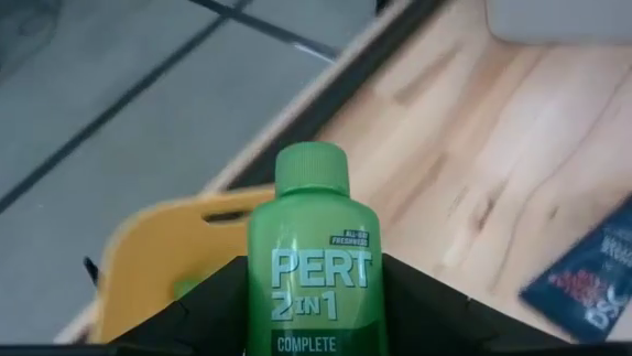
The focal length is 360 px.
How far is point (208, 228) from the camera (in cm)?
23.1
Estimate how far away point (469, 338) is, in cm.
6.0
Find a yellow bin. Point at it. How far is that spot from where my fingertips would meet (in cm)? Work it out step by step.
Where the fingertips would meet: pixel (314, 264), depth: about 11.0 cm
Yellow bin: pixel (181, 238), depth: about 23.2 cm
Forward = object depth - fingertip depth = 23.2 - 11.0 = 12.2 cm
Right of the fingertips: about -7.6 cm
Down from the fingertips: about 0.5 cm
Straight-line distance = sqrt(forward^2 + right^2 + down^2) = sqrt(12.2^2 + (-7.6)^2 + 0.5^2) = 14.4 cm
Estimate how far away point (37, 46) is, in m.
2.17
